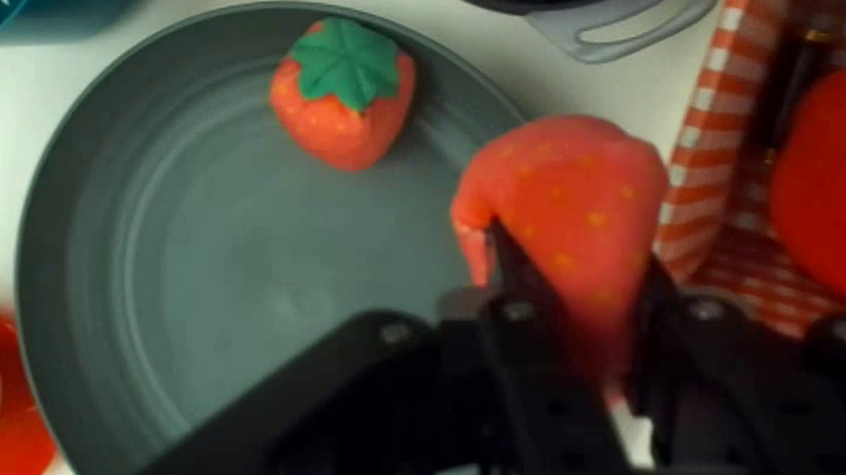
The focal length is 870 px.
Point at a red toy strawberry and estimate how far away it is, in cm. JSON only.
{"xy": [572, 196], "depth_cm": 14.8}
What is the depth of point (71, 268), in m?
0.385
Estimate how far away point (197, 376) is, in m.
0.389
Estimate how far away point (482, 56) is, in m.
0.342
